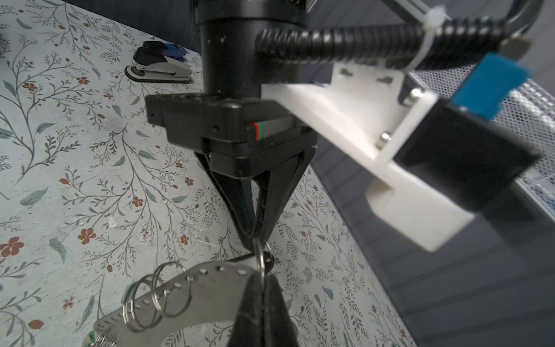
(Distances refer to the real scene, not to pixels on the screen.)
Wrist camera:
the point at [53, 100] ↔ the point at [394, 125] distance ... 47.5 cm
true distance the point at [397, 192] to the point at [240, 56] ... 8.4 cm
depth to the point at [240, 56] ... 10.1 cm
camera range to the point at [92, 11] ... 53.8 cm
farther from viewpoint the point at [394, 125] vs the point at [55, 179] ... the point at [55, 179]
